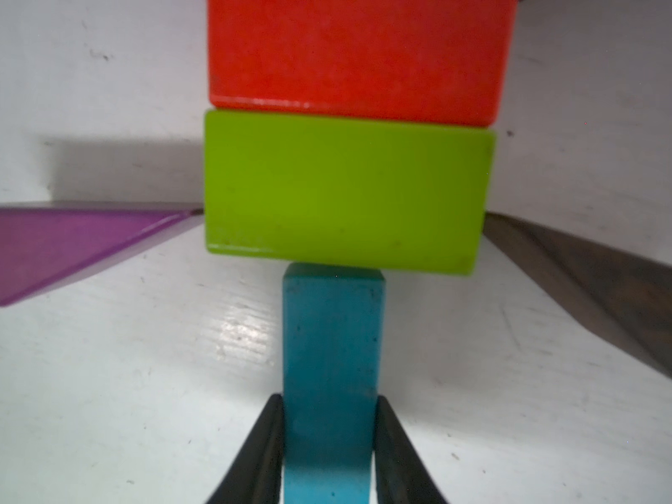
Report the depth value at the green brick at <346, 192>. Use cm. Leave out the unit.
6
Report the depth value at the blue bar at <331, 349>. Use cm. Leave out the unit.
8
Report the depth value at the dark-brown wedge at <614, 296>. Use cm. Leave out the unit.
7
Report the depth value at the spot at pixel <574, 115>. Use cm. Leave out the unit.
8
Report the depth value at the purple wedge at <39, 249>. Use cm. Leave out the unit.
7
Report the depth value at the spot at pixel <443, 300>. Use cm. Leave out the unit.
10
